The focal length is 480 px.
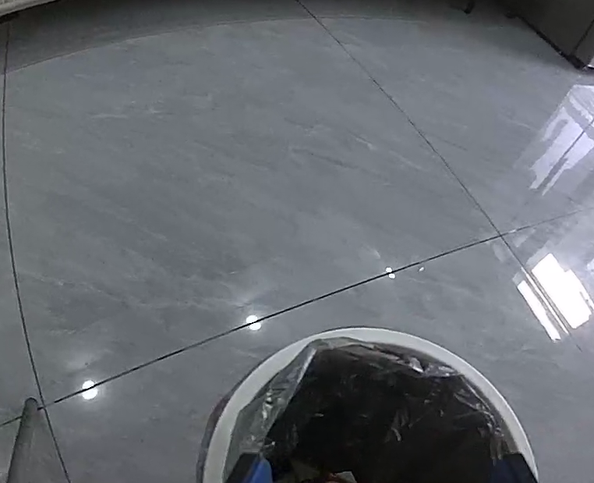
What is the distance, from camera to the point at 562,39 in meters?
1.508

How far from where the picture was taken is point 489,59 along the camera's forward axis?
132.5 centimetres

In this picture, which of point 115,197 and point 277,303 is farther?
point 115,197

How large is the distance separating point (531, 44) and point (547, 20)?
0.163m

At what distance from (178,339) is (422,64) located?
0.955m

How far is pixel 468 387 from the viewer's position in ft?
1.123

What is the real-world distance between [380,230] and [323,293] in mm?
169

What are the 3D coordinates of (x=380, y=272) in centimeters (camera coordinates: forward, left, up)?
(73.9, -12.9, -4.8)

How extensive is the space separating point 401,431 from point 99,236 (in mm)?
530

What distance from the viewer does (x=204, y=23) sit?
1105 mm

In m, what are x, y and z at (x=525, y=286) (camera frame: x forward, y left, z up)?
(0.788, -0.408, -0.072)

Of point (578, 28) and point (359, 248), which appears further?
point (578, 28)

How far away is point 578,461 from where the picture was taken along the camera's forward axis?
1.948 feet

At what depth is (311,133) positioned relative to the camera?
912 millimetres

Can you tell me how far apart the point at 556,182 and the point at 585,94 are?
66.2 cm

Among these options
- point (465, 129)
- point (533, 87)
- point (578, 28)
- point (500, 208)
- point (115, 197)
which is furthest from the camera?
point (578, 28)

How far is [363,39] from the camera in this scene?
47.25 inches

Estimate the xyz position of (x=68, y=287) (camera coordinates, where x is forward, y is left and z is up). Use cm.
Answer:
(62.9, 32.8, -5.0)

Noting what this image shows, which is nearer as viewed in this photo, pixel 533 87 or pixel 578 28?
pixel 533 87

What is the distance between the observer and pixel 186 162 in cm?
80.7

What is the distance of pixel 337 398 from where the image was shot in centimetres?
38.4

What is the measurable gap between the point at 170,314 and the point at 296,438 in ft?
0.968

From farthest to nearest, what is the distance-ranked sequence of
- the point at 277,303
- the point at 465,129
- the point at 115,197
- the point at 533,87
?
1. the point at 533,87
2. the point at 465,129
3. the point at 115,197
4. the point at 277,303
